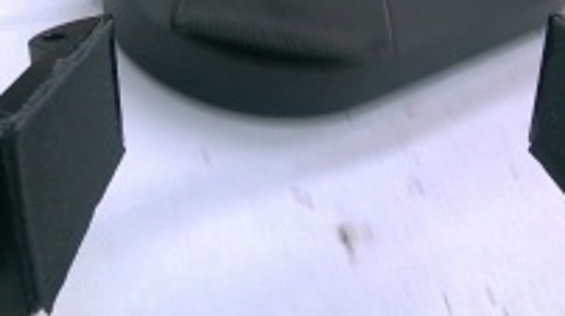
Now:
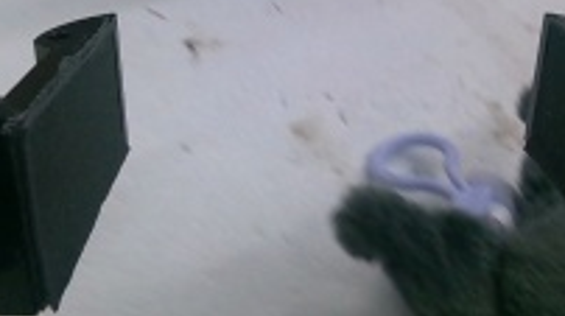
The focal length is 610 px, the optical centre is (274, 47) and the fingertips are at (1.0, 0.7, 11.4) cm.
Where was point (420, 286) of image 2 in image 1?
out of view
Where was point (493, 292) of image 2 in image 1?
out of view
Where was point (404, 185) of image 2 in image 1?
out of view
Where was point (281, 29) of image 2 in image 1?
[427, 213]
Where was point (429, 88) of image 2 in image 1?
out of view
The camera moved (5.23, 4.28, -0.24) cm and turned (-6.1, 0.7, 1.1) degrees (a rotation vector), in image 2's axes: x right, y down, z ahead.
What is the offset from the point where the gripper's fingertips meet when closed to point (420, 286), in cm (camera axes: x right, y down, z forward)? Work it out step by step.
In image 1: out of view, so can't triangulate
Depth ≈ 14.9 cm
Right of the camera = (x − centre x) × depth / focal length = (420 − 274) × 14.9 / 610 = 3.6 cm
Down from the camera = (y − centre y) × depth / focal length = (286 − 47) × 14.9 / 610 = 5.8 cm
From the fingertips = (right, down, depth) − fingertips = (3.6, 5.8, 14.9) − (1.0, 0.7, 11.4) = (2.6, 5.1, 3.5) cm
Is that point where the fingertips would close? no
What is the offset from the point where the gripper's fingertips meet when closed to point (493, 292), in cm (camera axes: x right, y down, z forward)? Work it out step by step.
In image 1: out of view, so can't triangulate
Depth ≈ 14.7 cm
Right of the camera = (x − centre x) × depth / focal length = (493 − 274) × 14.7 / 610 = 5.3 cm
Down from the camera = (y − centre y) × depth / focal length = (292 − 47) × 14.7 / 610 = 5.9 cm
From the fingertips = (right, down, depth) − fingertips = (5.3, 5.9, 14.7) − (1.0, 0.7, 11.4) = (4.3, 5.2, 3.3) cm
Is that point where the fingertips would close? no
